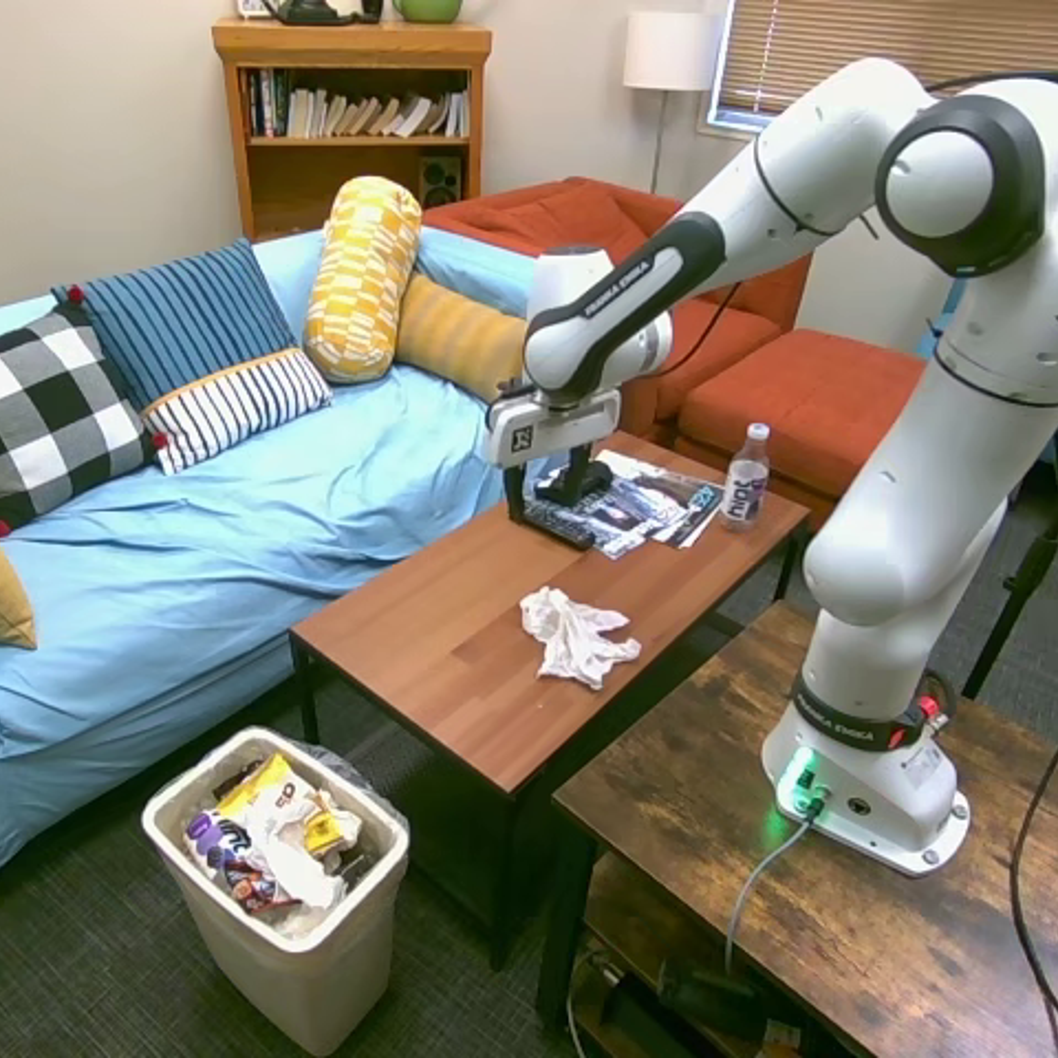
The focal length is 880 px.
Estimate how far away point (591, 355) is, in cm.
87.5
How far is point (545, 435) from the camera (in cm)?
109.2
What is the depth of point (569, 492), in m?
1.193
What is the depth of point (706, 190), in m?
0.785
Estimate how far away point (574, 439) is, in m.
1.125
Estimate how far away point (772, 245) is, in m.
0.767
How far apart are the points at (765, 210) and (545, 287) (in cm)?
29.2
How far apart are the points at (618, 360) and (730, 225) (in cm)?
19.0
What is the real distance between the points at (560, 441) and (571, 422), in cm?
2.9
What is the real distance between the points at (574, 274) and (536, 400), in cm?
15.8
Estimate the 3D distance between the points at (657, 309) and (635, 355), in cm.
12.1
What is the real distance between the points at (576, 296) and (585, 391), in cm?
14.0
